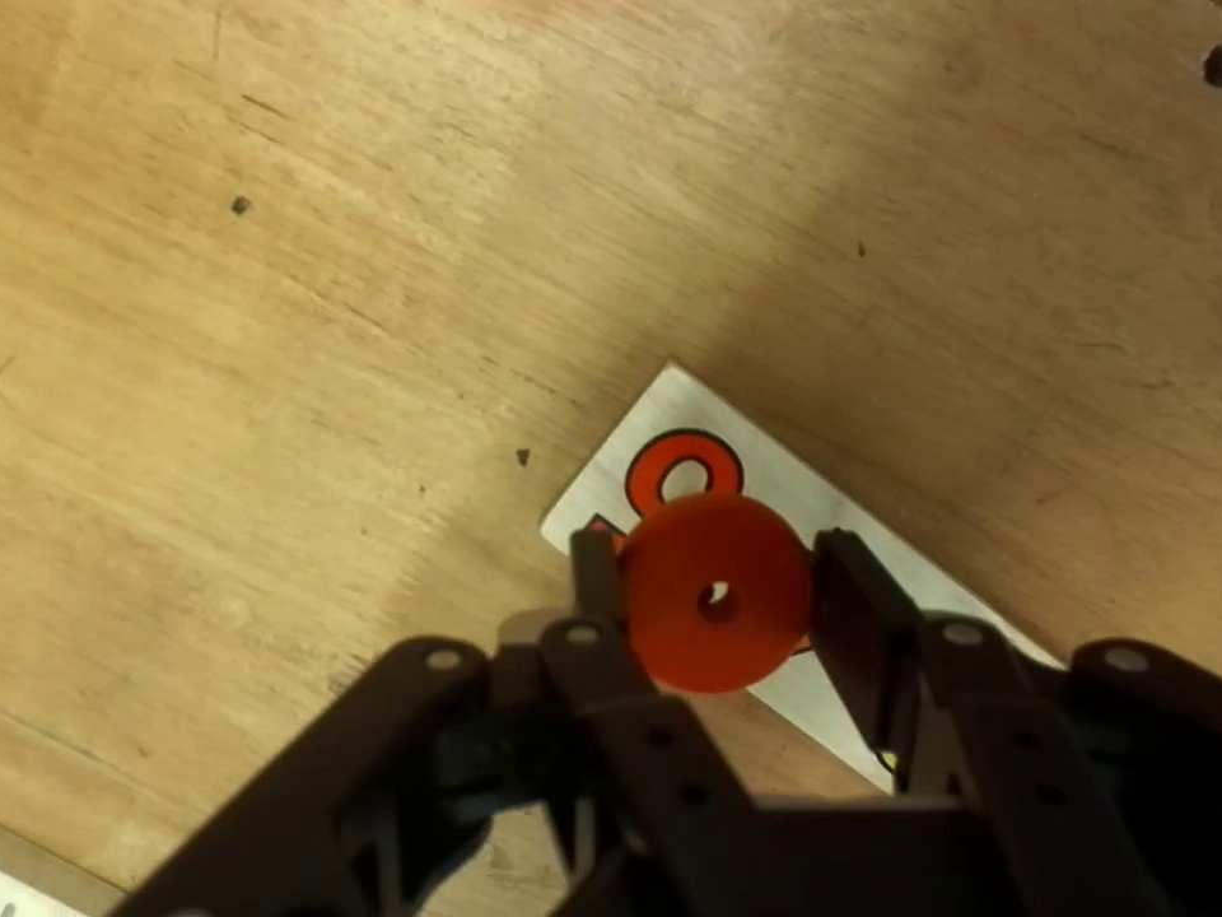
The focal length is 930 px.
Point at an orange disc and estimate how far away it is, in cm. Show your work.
Location: (712, 558)
Endpoints: (704, 494), (732, 689)
Apparent size = sqrt((732 - 704)**2 + (689 - 494)**2) = 197 px
Actual size ~ 3.5 cm
Distance from the camera = focal length * actual size / apparent size = 930 * 3.5 / 197 = 16.5 cm
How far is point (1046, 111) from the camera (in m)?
0.208
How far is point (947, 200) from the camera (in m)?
0.214
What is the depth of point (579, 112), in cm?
21.6
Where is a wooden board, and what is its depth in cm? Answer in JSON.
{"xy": [112, 396], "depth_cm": 24.3}
